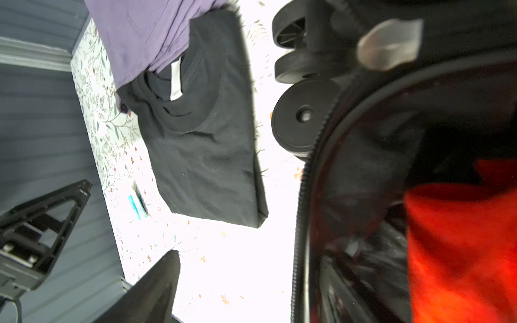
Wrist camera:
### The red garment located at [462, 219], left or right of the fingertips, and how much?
Probably 10.2 cm to the right.

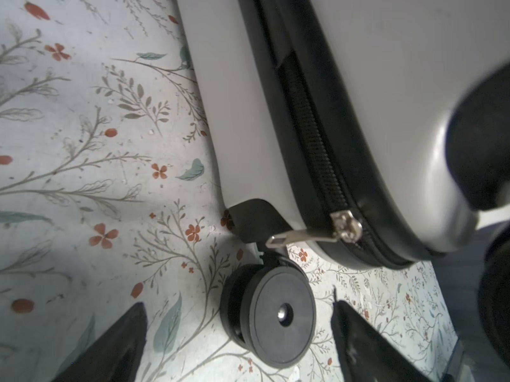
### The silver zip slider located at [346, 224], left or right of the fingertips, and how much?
Probably 4.6 cm to the right.

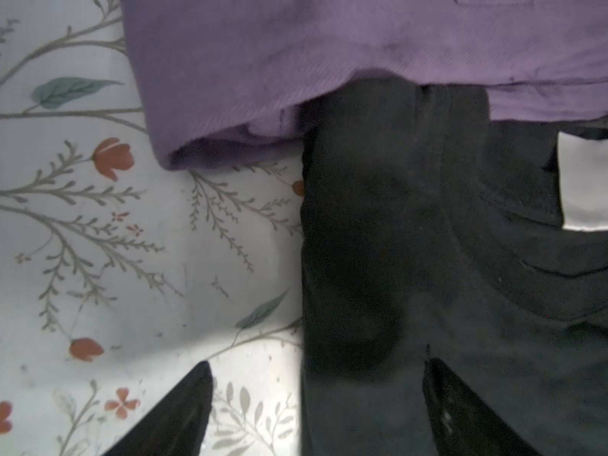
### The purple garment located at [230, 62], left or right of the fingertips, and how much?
Probably 2.8 cm to the left.

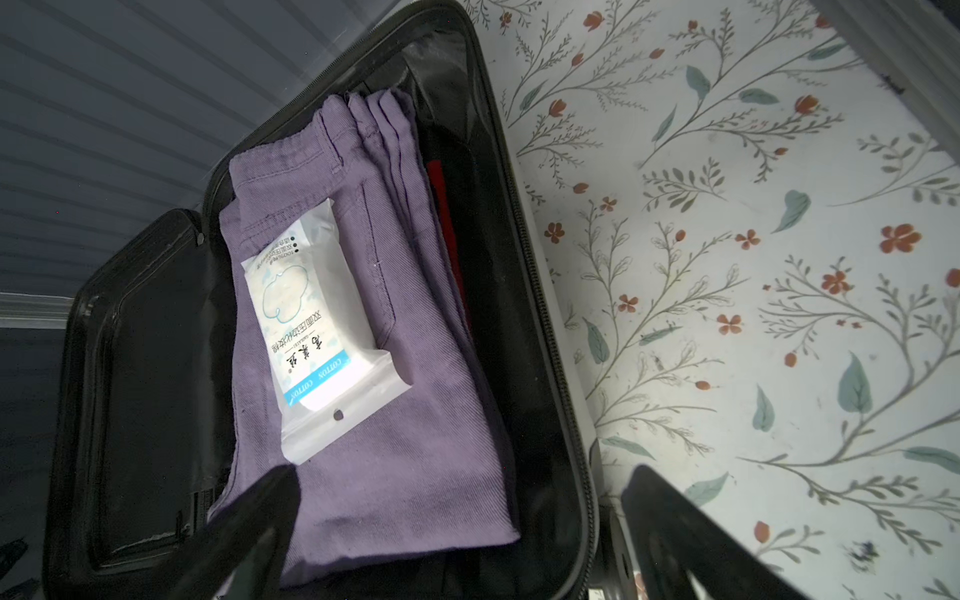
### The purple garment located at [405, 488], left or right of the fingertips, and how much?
Probably 3.6 cm to the left.

